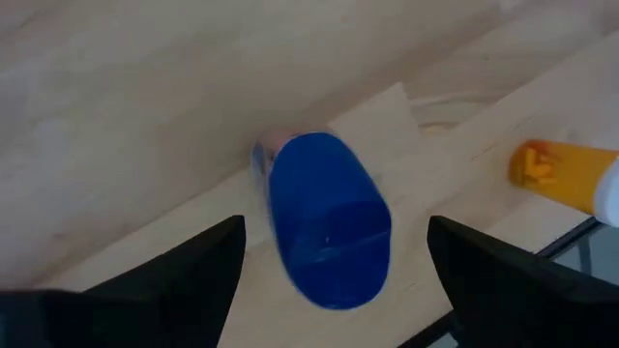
the rounded blue bottle at 324,217 alignment move from the gripper's centerline (mm; positive means right and down): -6, -8
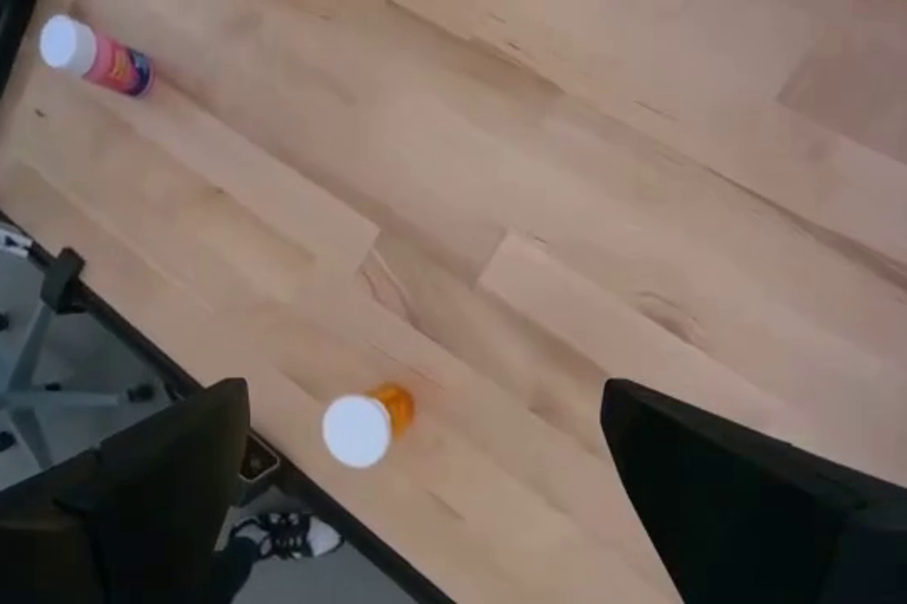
the orange bottle at 365,423 alignment move from the gripper's centerline (mm; use signs: + is right and down): -20, 131
